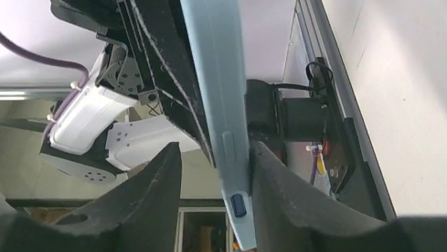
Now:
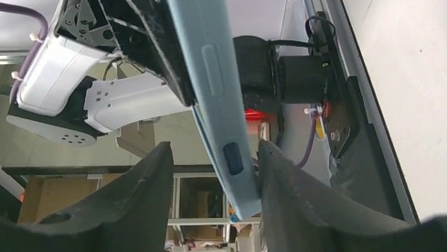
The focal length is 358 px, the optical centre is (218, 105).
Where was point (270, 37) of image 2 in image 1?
[273, 79]
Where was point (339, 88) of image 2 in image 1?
[337, 128]
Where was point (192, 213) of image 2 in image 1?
[195, 249]
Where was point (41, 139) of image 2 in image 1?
[46, 171]
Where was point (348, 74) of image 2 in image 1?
[345, 116]
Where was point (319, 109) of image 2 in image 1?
[320, 147]
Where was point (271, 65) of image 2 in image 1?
[275, 106]
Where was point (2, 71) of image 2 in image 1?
[10, 105]
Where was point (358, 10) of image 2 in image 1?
[352, 59]
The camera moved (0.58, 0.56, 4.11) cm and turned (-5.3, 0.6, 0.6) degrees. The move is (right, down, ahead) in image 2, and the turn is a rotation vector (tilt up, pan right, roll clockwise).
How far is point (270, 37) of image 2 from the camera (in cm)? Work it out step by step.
Same point in image 1: (273, 79)
Lens distortion: small
With the camera's turn undone = (273, 79) rotated by (5.3, -0.6, -0.6) degrees = (269, 45)
Shift in y = 45 − 37 = 8 px, too small to triangulate
Depth by eye ≈ 84.2 cm
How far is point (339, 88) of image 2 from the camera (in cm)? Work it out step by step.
Same point in image 1: (337, 128)
Lens distortion: small
With the camera's turn undone = (337, 128) rotated by (5.3, -0.6, -0.6) degrees = (333, 94)
Shift in x = 333 − 339 = -6 px, too small to triangulate
Depth by eye ≈ 41.0 cm
